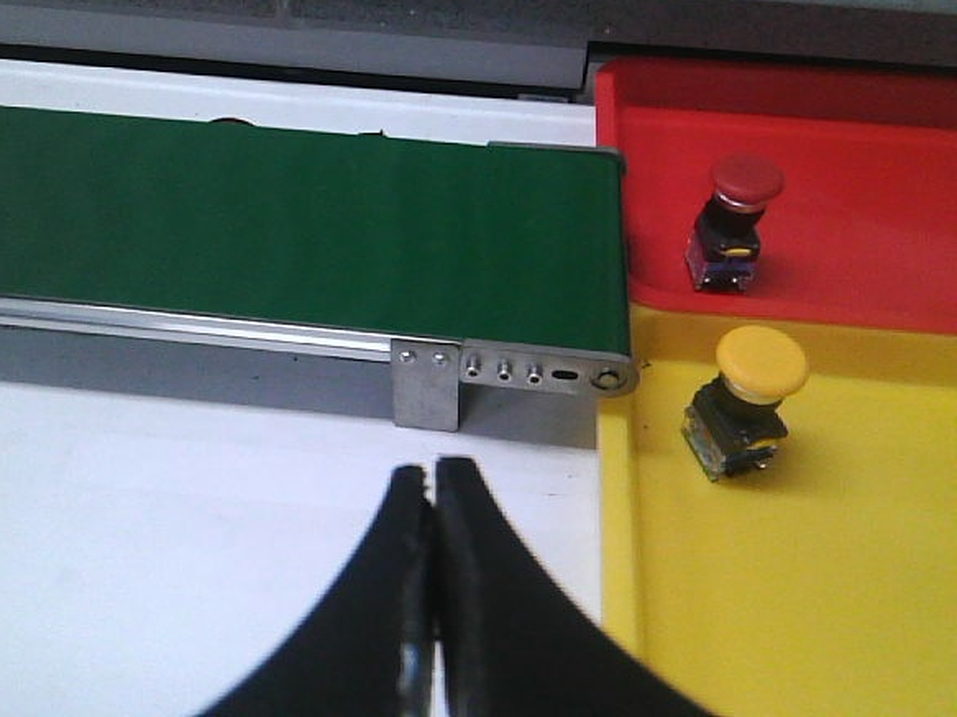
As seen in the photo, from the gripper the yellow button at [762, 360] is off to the right.
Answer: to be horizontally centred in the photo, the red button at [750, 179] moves left.
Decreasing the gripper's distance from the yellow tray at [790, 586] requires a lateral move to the right.
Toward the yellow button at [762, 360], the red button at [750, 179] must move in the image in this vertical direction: down.
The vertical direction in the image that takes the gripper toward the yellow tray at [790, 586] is down.
